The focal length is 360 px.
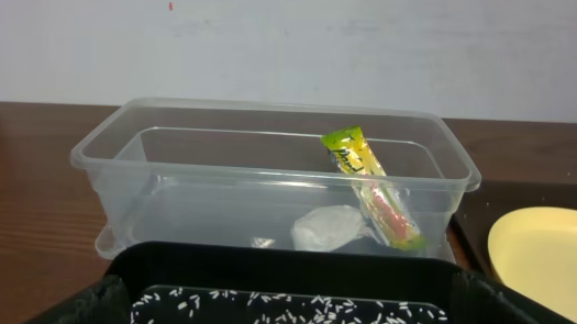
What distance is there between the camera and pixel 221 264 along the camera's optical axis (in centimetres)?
27.7

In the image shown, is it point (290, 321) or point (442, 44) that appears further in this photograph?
point (442, 44)

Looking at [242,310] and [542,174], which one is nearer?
[242,310]

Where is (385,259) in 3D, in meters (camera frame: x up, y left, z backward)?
(-0.074, -0.073, -0.269)

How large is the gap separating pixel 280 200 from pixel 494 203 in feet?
0.854

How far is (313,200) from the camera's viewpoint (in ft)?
0.931

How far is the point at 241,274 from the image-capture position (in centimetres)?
28.0

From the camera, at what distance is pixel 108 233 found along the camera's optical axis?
34.3 centimetres

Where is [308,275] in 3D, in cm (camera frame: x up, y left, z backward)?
(-8.8, -1.5, -27.8)

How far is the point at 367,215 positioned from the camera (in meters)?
0.298

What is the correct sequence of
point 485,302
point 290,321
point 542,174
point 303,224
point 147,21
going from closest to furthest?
point 485,302 → point 290,321 → point 303,224 → point 542,174 → point 147,21

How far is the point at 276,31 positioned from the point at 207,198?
35.1cm

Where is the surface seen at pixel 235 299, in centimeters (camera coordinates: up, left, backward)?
(-10.8, 4.1, -27.9)

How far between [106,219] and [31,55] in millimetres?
404

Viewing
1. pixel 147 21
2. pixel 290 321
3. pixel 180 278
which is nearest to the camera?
pixel 290 321

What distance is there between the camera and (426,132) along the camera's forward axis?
1.167ft

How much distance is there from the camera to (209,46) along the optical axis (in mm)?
568

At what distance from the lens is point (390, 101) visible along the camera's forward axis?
1.964ft

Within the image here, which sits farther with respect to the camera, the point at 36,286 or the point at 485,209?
the point at 485,209

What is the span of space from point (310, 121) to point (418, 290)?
193 millimetres

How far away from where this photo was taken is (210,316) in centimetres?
26.5

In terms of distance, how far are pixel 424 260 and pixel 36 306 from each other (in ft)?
0.998

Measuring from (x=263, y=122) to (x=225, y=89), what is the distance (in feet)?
0.808
